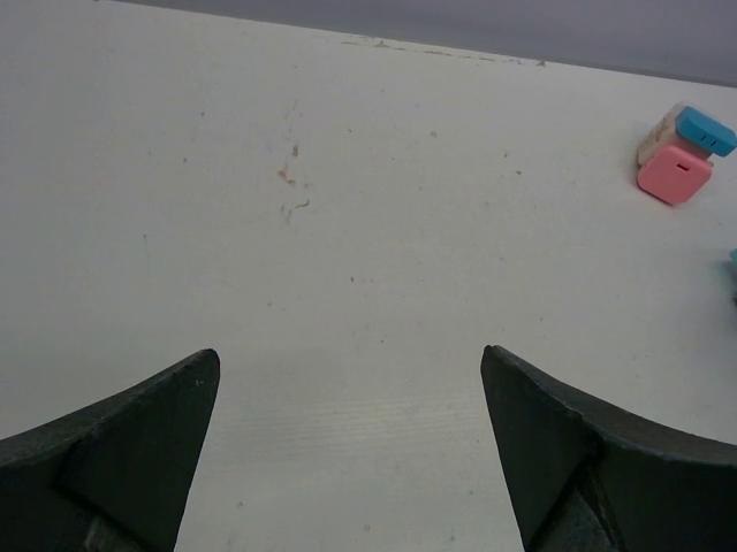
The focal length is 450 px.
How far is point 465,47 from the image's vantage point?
0.62 meters

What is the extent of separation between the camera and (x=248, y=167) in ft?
1.44

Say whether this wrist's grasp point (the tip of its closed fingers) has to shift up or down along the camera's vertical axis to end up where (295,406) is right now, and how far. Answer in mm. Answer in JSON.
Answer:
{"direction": "down", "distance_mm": 74}

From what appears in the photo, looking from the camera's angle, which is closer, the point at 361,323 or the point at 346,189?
the point at 361,323

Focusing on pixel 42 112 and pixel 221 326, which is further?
pixel 42 112

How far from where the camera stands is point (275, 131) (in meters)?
0.47

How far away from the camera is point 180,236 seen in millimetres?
391

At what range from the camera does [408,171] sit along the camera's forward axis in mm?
479

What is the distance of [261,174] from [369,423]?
25.5 centimetres

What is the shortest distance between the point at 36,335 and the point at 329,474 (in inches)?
9.55

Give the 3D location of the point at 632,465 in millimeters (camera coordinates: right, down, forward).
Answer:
(37, 27, 64)

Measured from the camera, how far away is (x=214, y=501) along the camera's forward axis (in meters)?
0.31

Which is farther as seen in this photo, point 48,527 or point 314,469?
point 314,469

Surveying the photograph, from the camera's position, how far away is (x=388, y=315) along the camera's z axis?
15.77 inches

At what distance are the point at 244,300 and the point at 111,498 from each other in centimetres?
29.8

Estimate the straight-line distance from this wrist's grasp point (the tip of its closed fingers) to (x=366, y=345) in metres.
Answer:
0.24

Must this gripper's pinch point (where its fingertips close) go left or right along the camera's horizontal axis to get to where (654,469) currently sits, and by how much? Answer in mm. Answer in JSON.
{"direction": "right", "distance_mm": 45}

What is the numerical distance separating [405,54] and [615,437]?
58.2 cm

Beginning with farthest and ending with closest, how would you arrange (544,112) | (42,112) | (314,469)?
(544,112)
(42,112)
(314,469)

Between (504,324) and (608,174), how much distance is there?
27.0 cm

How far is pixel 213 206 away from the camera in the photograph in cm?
41.1

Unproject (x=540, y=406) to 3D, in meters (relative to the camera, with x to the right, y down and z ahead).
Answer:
(0.036, 0.028, 0.098)

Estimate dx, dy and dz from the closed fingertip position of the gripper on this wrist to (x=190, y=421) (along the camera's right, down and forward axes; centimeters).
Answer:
(-4.4, 1.5, -2.4)

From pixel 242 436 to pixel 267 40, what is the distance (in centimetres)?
44.2

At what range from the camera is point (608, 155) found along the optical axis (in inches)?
22.21

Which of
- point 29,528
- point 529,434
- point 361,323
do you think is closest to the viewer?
point 29,528

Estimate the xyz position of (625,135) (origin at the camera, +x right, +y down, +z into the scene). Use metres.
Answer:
(0.332, -0.192, 0.590)
